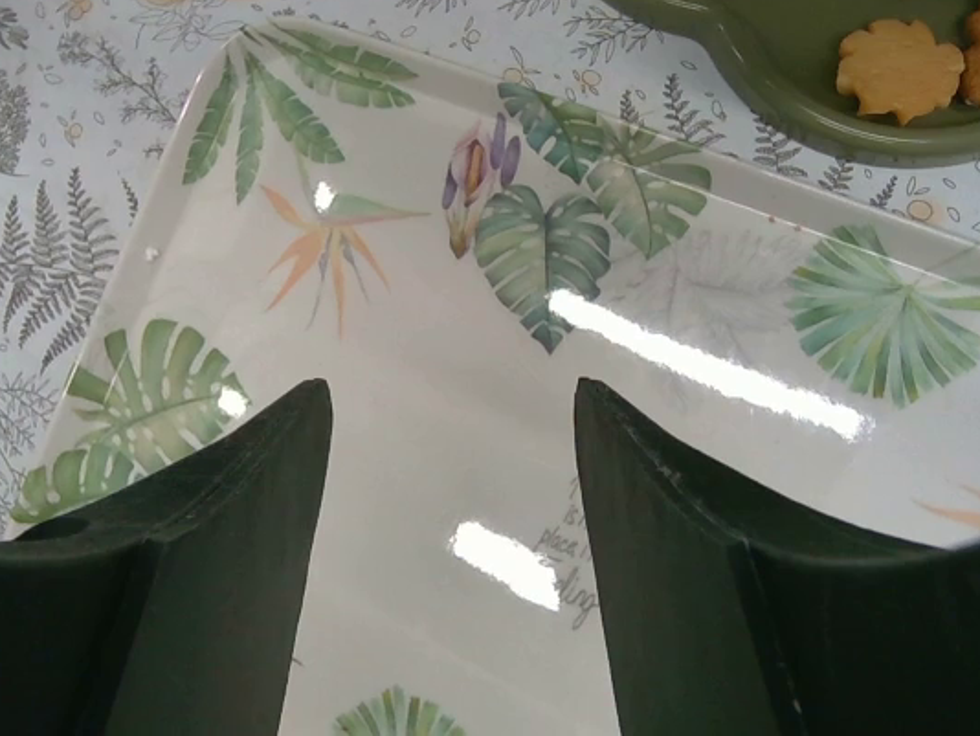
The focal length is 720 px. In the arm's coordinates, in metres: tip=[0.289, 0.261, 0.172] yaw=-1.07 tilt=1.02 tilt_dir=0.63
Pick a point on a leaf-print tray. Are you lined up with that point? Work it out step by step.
Leaf-print tray: at (389, 223)
Spot straight below the gripper: (533, 397)
Offset right in the image ≈ -0.061 m
Offset up in the image ≈ 0.076 m
Image right, in the arm's axes = (cos(yaw), sin(yaw)) = (cos(-1.07), sin(-1.07)) = (0.480, -0.877)
Image up, in the arm's axes = (-sin(yaw), cos(yaw)) = (0.877, 0.480)
Move = offset right · image right + offset up · image up = -0.061 · (0.480, -0.877) + 0.076 · (0.877, 0.480) = (0.037, 0.090) m
Goal = tip + move = (0.289, 0.261) + (0.037, 0.090) = (0.326, 0.351) m
Distance to move = √(0.037² + 0.090²) = 0.097 m
Lined up (within 0.02 m)? 0.097 ≥ 0.02, so no
